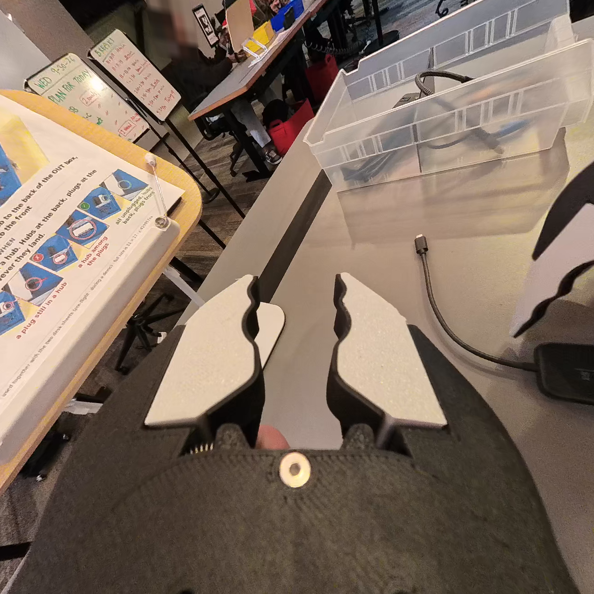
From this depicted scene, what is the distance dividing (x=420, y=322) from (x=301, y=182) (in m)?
0.380

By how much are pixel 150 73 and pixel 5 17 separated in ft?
11.615

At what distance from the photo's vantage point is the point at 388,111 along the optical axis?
11.43 inches

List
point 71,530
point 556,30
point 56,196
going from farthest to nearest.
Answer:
point 556,30 > point 56,196 > point 71,530

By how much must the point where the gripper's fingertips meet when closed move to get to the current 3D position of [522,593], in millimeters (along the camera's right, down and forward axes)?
(32, 53, -107)

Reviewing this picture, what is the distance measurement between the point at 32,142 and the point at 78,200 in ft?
0.244

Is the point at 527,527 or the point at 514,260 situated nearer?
the point at 527,527

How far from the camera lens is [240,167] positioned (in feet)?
9.710

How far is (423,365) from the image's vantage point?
75mm

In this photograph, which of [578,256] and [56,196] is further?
[56,196]

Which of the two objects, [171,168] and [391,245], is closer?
[171,168]

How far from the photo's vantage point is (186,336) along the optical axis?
86mm

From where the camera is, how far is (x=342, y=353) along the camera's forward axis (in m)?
0.079

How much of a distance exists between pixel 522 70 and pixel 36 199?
44.8 centimetres

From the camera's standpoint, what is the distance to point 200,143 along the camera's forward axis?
4654 millimetres

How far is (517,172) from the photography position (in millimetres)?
286

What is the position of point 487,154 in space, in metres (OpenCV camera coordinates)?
(0.233, -0.175, 0.306)

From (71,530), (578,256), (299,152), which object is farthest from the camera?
(299,152)

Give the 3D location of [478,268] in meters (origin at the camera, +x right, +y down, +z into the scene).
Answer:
(0.181, -0.029, 0.249)

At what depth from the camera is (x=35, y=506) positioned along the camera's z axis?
152.8cm

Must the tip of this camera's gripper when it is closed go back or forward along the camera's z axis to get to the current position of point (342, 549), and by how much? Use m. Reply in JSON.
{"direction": "back", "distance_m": 0.103}

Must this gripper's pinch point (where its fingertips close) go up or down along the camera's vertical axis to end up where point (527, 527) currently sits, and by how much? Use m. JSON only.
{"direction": "down", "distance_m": 0.052}

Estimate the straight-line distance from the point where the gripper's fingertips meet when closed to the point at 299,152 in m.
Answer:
0.551

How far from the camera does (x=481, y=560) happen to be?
39 millimetres

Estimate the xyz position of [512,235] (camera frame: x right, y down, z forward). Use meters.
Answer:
(0.217, -0.062, 0.250)

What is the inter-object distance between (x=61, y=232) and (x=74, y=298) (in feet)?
0.204

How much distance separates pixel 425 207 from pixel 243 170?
2.997 m
